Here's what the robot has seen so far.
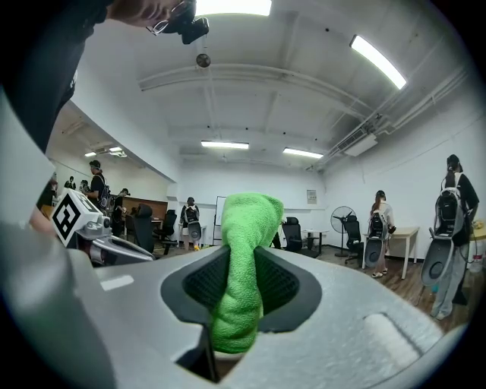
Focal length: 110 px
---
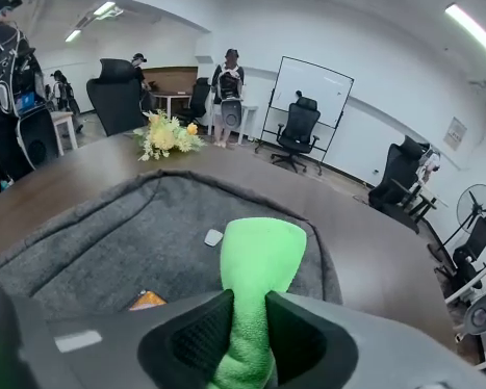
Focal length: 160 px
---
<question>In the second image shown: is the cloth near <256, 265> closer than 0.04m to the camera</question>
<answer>no</answer>
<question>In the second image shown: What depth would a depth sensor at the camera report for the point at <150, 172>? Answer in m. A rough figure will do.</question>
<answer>The point at <150, 172> sits about 0.2m away.</answer>
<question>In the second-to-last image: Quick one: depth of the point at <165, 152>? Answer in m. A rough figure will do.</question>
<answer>The depth is 2.8m.</answer>
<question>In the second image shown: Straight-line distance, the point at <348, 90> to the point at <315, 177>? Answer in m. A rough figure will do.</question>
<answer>1.5m</answer>
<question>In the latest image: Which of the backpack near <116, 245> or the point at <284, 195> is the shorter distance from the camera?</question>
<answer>The backpack near <116, 245> is closest.</answer>
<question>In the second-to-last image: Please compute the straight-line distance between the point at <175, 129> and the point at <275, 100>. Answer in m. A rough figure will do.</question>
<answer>~2.7m</answer>
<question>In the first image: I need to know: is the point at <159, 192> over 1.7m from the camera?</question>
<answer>yes</answer>
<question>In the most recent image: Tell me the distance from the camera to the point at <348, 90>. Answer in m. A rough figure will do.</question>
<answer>2.0m or so.</answer>
